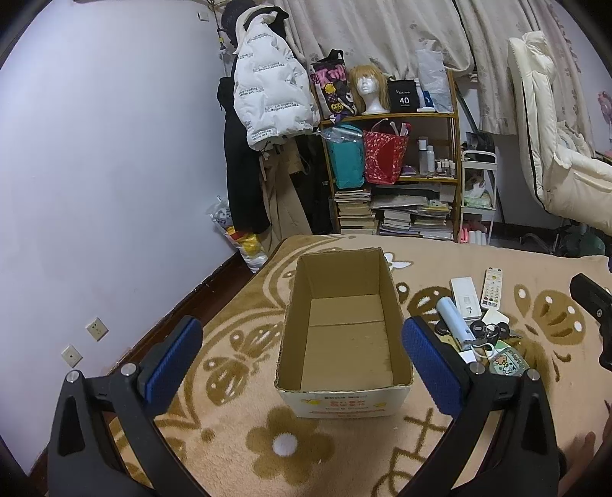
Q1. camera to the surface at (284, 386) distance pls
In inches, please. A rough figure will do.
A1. Approximately 9 inches

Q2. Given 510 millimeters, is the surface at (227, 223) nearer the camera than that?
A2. No

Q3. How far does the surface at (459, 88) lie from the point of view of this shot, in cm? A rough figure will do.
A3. Approximately 85 centimeters

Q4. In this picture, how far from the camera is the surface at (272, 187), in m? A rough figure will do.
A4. Approximately 1.19 meters

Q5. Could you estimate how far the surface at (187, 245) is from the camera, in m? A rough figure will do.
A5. Approximately 1.16 meters

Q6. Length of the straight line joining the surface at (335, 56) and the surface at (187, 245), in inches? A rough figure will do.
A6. Approximately 49 inches

